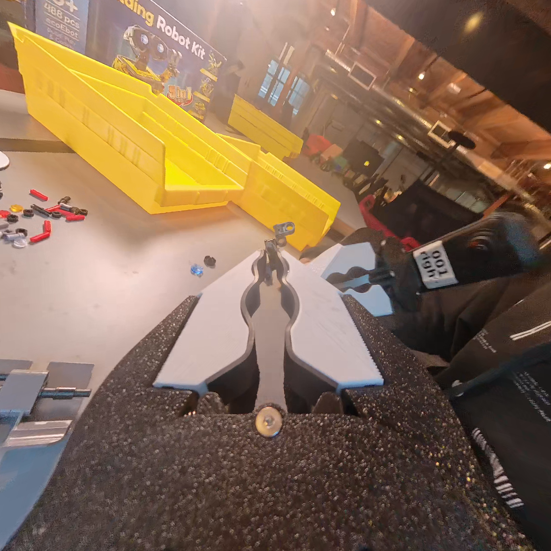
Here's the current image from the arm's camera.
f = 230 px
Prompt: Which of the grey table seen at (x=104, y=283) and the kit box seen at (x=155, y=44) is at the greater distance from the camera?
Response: the kit box

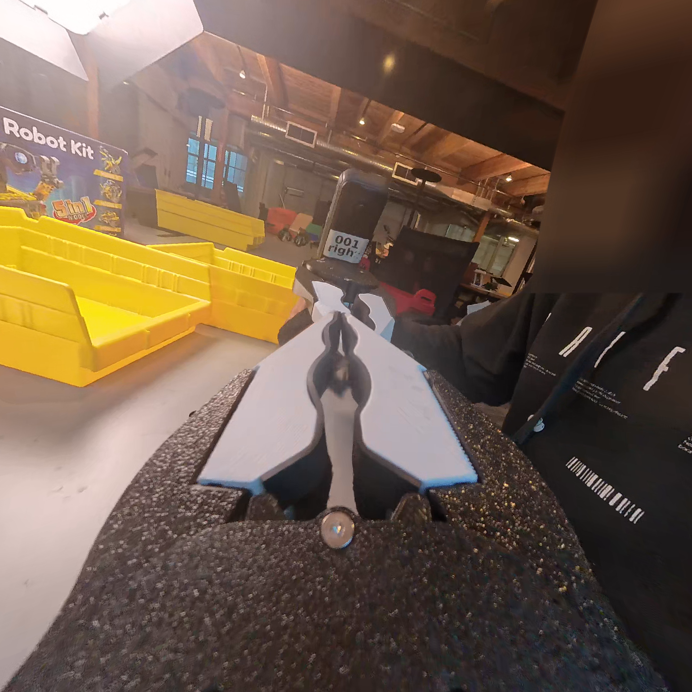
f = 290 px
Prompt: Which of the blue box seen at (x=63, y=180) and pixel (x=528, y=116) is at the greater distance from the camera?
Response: pixel (x=528, y=116)

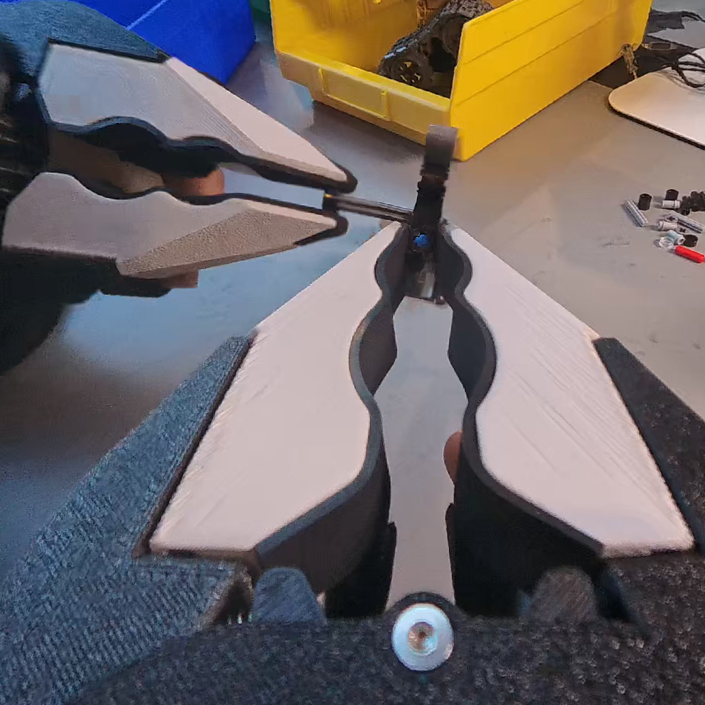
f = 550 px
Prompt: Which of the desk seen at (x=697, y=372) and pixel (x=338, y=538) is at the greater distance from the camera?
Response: the desk seen at (x=697, y=372)

